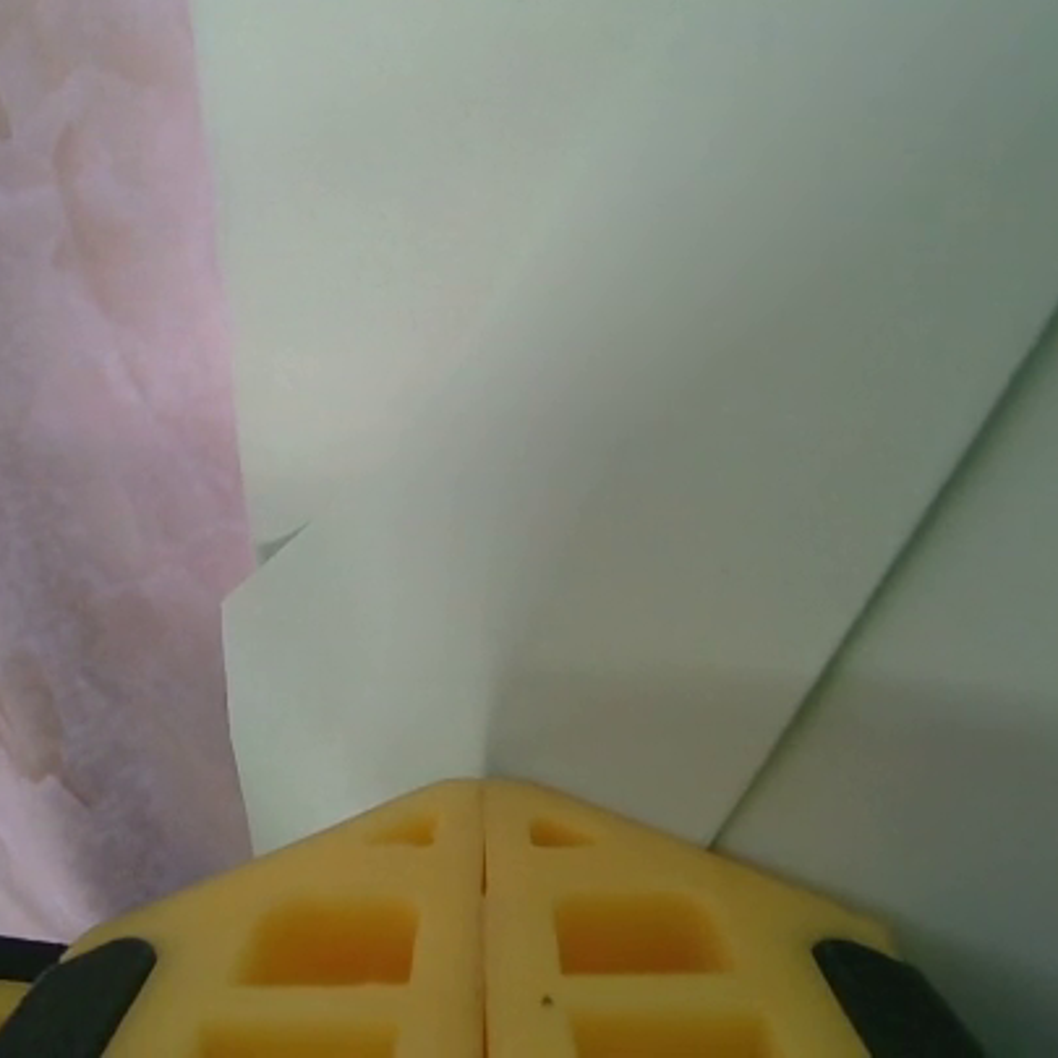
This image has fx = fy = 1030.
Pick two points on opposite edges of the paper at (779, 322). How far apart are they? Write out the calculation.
Real span ≈ 3.1 cm
Edge pixels: (551, 177), (965, 442)
Apparent span = √((965 - 551)² + (442 - 177)²) = 492 px
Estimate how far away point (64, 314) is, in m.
0.129
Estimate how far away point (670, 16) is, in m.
0.061
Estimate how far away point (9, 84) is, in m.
0.124
